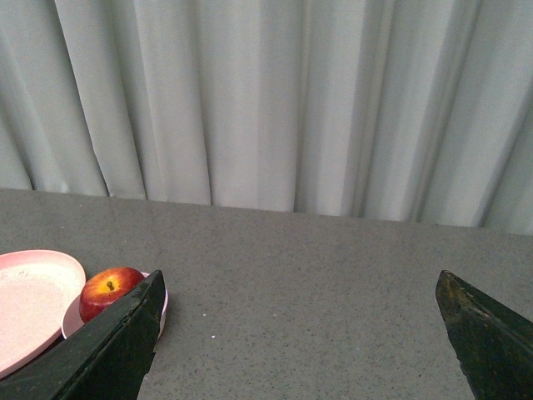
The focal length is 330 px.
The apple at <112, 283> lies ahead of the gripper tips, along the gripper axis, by 0.21 m.
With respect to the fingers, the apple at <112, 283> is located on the left.
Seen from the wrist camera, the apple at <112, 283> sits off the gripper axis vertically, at 0.20 m down.
